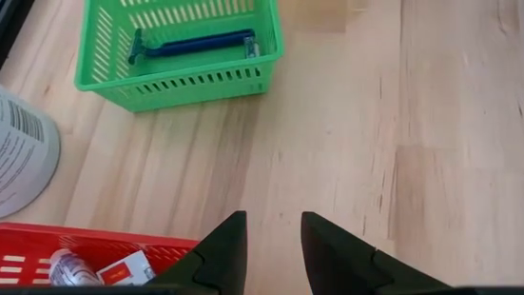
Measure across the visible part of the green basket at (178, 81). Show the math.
True size ≈ 14.9 cm
Opposite edges: (79, 56), (281, 56)
Apparent size = 281 − 79 = 202 px
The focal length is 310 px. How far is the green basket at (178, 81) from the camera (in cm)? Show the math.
Depth = focal length × true size / apparent size = 310 × 14.9 / 202 = 22.9 cm
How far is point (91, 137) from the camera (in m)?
0.268
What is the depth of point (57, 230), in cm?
18.3
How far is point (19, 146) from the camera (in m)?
0.225
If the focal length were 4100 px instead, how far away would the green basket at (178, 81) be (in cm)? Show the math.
Depth = focal length × true size / apparent size = 4100 × 14.9 / 202 = 302.4 cm
